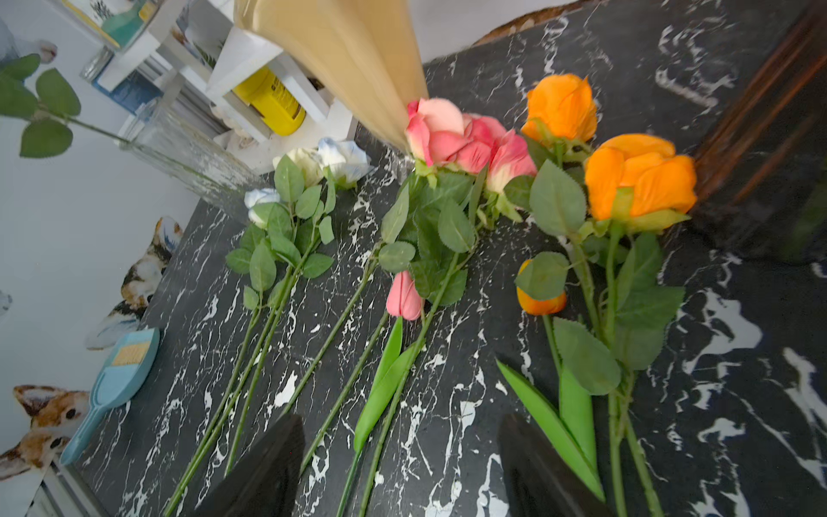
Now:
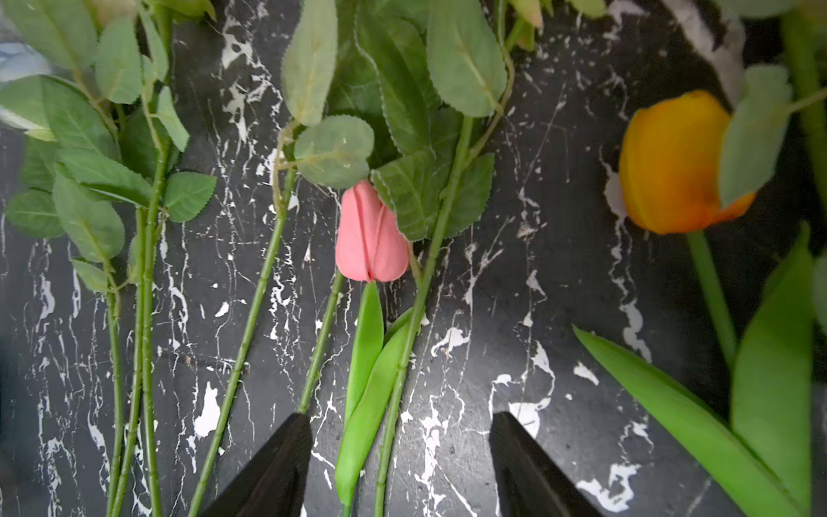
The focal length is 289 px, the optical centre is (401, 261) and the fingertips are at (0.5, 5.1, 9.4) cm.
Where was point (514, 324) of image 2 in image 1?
[469, 356]
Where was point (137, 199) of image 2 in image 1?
[293, 261]
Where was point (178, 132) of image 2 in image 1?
[327, 235]
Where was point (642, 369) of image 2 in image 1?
[528, 387]
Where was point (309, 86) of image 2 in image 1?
[392, 228]
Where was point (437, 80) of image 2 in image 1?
[441, 236]
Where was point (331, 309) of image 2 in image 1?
[376, 335]
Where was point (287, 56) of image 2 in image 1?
[386, 215]
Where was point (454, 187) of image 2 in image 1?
[447, 280]
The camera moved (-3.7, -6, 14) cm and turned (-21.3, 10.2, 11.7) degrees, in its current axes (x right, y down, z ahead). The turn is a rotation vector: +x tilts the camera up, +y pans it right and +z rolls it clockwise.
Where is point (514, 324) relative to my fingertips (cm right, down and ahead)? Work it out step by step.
Same point in image 1: (469, 356)
Lens distortion: small
Corrected for the turn = (469, 356) rotated by (21.3, -10.2, -11.7) degrees = (420, 235)
Shift in x = 420 − 514 = -94 px
Pixels from centre = 420 − 401 = 19 px
Depth = (focal length × move right − pixels from centre × move ahead) ÷ shift = (289 × (-3.7) − 19 × 14) ÷ (-94) = (-1069.3 − 266) ÷ (-94) = -1335.3 ÷ (-94) = 14.2 cm
Right of the camera ≈ 5.6 cm
Down from the camera ≈ 2.9 cm
From the fingertips = (right, down, depth) − fingertips = (5.6, 2.9, 14.2) − (0.5, 5.1, 9.4) = (5.1, -2.2, 4.8) cm
Between the fingers? no
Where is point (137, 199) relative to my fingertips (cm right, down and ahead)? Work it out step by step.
Same point in image 1: (293, 261)
Lens distortion: small
Corrected for the turn = (293, 261) rotated by (21.3, -10.2, -11.7) degrees = (211, 176)
Shift in x = 211 − 137 = 74 px
Pixels from centre = 211 − 401 = -190 px
Depth = (focal length × move right − pixels from centre × move ahead) ÷ shift = (289 × (-3.7) − (-190) × 14) ÷ 74 = (-1069.3 − (-2660)) ÷ 74 = 1590.7 ÷ 74 = 21.5 cm
Right of the camera ≈ -19.6 cm
Down from the camera ≈ -4.4 cm
From the fingertips = (right, down, depth) − fingertips = (-19.6, -4.4, 21.5) − (0.5, 5.1, 9.4) = (-20.1, -9.5, 12.1) cm
Between the fingers? no
